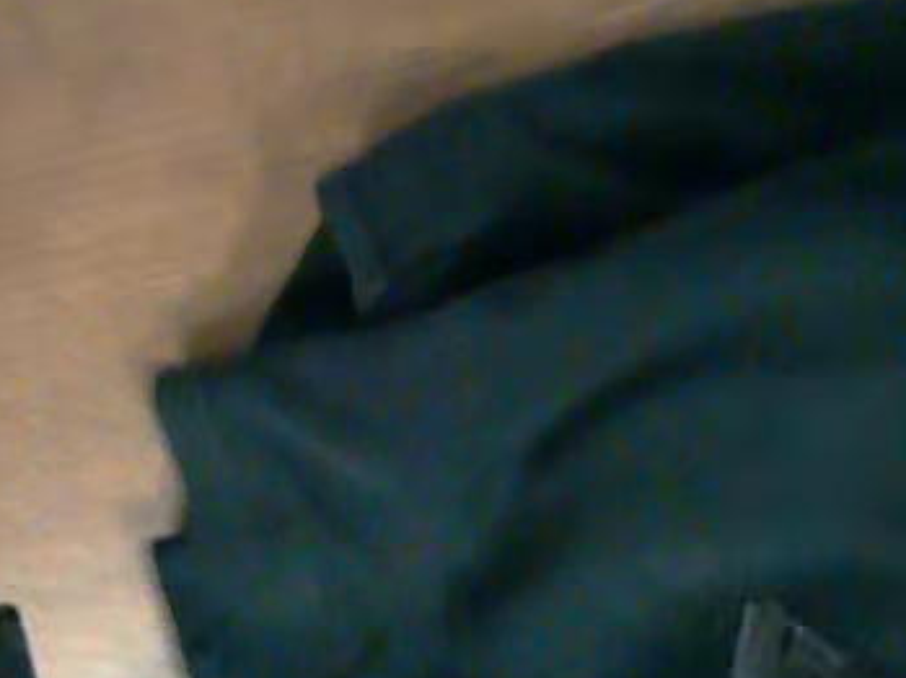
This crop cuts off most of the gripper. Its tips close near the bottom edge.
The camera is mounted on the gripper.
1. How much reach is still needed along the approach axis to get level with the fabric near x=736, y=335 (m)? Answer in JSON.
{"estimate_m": 0.139}
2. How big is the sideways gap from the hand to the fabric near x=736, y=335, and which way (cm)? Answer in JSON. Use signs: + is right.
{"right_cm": 9.5}
